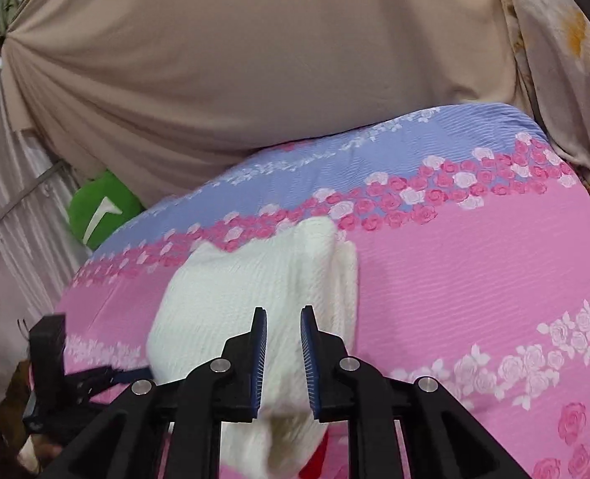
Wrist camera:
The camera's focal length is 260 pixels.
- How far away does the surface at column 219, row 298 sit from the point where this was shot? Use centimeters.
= 24.1
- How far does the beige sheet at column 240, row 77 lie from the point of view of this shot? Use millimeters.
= 457
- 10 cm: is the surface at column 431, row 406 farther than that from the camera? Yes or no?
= no
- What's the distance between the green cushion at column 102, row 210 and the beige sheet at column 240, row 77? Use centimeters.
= 73.3
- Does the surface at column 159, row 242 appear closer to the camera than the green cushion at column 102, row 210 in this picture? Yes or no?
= yes
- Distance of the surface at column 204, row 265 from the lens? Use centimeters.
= 29.2
